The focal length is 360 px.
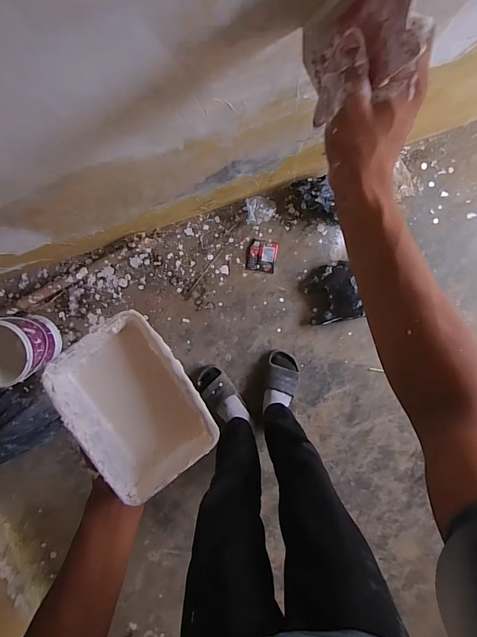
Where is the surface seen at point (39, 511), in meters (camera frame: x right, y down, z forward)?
(-0.670, 0.650, 1.213)

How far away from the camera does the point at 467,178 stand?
1.06m

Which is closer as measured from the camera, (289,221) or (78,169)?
(78,169)

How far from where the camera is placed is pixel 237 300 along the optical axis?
1.13m

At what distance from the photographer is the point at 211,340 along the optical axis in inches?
44.85

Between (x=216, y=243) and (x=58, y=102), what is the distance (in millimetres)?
763

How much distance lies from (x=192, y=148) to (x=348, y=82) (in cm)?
34.0

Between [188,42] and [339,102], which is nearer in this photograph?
[339,102]

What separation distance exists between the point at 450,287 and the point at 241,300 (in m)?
0.66

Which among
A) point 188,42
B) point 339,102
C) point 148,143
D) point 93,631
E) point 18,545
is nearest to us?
point 339,102

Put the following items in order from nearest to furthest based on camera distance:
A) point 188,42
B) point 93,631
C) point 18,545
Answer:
point 188,42 < point 93,631 < point 18,545

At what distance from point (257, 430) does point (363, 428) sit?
0.34 metres

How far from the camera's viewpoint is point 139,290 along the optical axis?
112.1 cm

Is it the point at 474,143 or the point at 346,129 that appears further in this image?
the point at 474,143

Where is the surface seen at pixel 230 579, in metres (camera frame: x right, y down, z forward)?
(-0.012, 0.403, 0.557)

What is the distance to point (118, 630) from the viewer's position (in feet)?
4.03

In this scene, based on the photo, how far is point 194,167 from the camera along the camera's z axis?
2.173ft

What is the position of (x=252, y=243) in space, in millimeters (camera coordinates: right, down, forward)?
(43, -228, 1101)

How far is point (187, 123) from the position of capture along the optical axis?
1.572ft

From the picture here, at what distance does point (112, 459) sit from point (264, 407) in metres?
0.76

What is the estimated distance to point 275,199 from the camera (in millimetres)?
1072

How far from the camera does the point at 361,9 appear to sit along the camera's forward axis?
0.29 m

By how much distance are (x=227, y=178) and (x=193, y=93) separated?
15.29 inches
